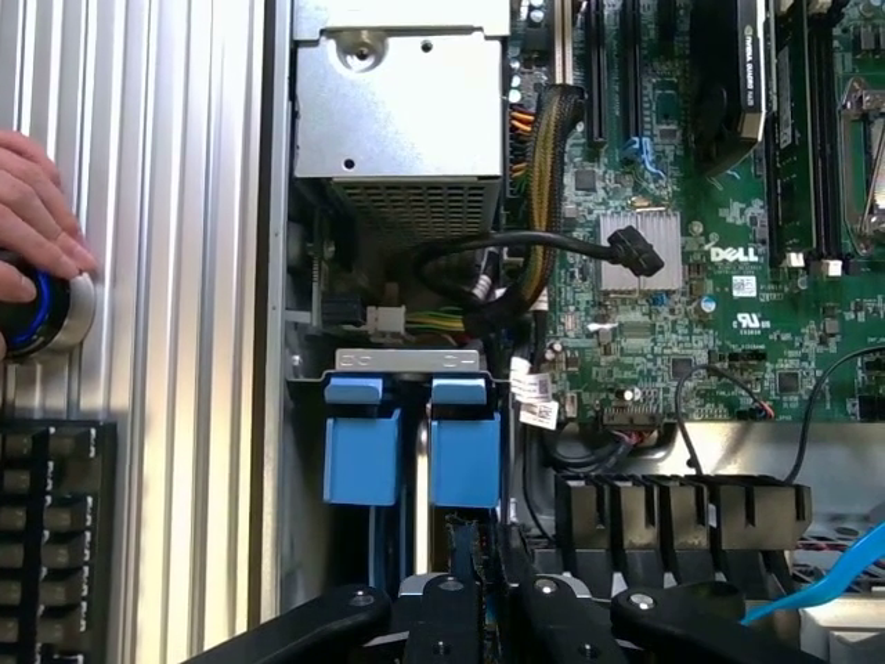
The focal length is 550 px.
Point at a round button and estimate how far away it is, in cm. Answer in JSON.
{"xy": [42, 311], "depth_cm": 30.2}
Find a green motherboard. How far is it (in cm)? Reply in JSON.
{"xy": [692, 317], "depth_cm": 30.3}
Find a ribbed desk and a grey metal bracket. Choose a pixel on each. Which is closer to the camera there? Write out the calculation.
Ribbed desk: pixel (166, 277), depth ≈ 33.8 cm
Grey metal bracket: pixel (407, 360), depth ≈ 16.8 cm
Depths: 16.8 < 33.8
Closer to the camera: grey metal bracket
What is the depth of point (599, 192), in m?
0.31
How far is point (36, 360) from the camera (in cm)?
33.4
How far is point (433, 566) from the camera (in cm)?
16.9
